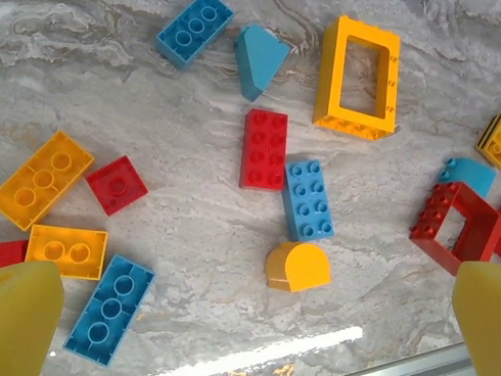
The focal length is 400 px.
- From the camera's view, the space between the light blue brick at (306,206) and the small red four-stud plastic brick at (118,186) lies on which side of the light blue brick at (306,206), right or left?
- left
- Which way, rightward or leftward in the camera's view, must the small red four-stud plastic brick at (118,186) be slid to knock into the light blue brick at (306,206)?
- rightward
